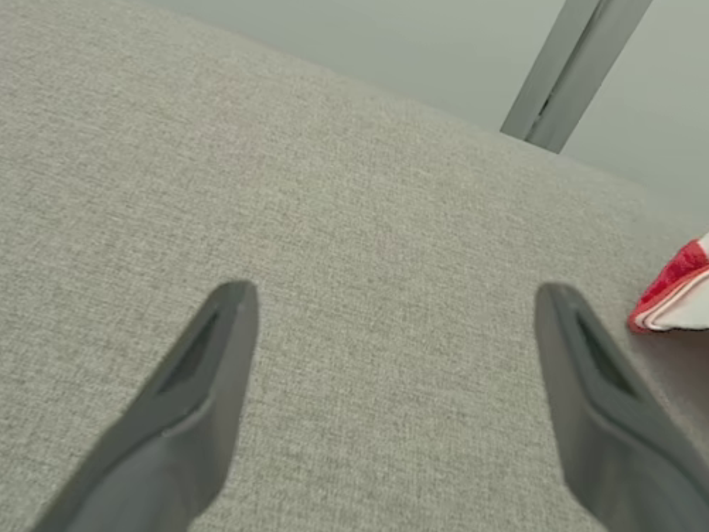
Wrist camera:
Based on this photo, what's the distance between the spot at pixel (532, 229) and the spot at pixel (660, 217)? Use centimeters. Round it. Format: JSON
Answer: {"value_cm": 12}
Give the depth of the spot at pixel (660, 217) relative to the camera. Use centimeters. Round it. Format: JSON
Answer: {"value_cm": 41}
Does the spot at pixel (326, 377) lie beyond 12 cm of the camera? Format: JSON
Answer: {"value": true}
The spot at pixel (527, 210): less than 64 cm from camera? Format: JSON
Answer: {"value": true}
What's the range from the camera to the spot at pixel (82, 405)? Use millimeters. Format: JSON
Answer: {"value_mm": 189}
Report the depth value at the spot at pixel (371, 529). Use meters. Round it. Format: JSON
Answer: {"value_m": 0.19}
